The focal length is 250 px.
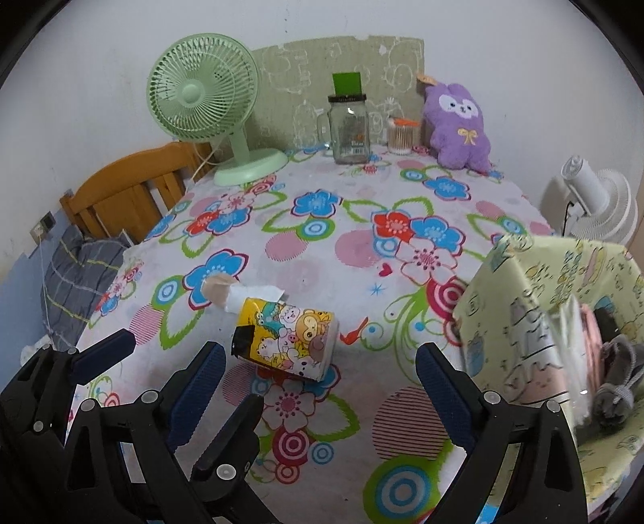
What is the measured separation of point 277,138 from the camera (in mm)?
555

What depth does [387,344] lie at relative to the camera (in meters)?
0.19

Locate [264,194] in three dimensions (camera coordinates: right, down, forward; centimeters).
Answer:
(-9.5, -14.0, 40.5)

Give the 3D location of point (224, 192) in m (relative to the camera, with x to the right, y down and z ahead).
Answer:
(-0.188, -0.166, 0.444)

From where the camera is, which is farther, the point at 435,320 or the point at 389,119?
the point at 389,119

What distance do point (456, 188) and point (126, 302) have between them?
53.4 cm

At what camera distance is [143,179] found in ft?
2.00

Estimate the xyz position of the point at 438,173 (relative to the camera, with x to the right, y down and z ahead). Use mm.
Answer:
(220, -192, 397)

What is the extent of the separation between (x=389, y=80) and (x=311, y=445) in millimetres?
642

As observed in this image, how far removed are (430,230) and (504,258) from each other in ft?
0.60

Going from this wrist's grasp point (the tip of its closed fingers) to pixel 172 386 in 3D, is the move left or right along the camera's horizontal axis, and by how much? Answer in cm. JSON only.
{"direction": "left", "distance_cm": 5.6}

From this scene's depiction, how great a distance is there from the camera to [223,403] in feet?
0.56

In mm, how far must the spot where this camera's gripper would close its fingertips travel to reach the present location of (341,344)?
72

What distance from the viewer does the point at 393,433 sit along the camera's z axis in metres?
0.14

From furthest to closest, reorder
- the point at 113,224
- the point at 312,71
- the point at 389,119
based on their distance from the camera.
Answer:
the point at 113,224 → the point at 389,119 → the point at 312,71

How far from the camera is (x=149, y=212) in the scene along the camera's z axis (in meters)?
0.71

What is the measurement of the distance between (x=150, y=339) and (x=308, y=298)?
18.2 centimetres

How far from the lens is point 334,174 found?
1.396 ft

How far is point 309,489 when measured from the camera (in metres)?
0.12

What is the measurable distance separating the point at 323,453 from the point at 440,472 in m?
0.08

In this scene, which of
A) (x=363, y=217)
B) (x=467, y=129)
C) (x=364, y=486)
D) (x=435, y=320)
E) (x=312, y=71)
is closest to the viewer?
(x=364, y=486)

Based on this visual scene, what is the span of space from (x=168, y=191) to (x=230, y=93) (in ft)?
1.59

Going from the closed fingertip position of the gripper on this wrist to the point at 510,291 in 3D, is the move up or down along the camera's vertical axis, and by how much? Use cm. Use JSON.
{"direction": "up", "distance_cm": 2.8}

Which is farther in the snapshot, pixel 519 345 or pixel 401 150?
pixel 401 150

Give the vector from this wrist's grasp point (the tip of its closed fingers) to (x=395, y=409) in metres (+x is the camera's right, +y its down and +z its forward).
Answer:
(0.053, 0.059, 0.024)

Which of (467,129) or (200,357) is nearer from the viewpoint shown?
(200,357)

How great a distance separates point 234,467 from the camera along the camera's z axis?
0.07 metres
